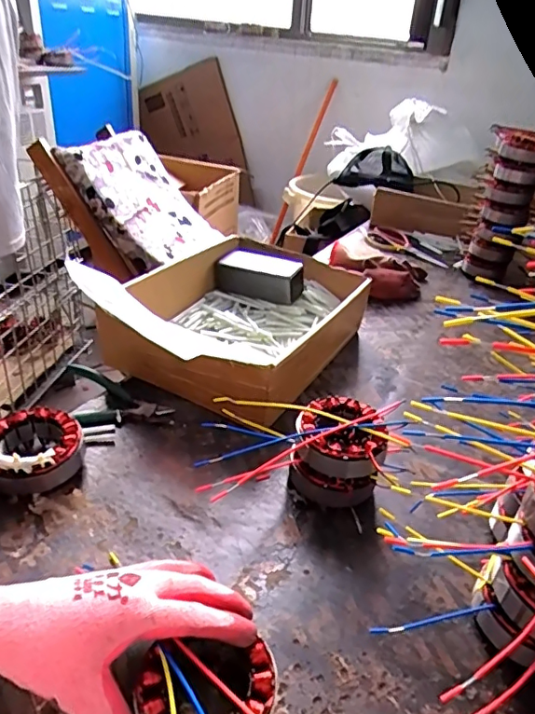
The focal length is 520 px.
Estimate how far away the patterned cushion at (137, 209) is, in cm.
138.8
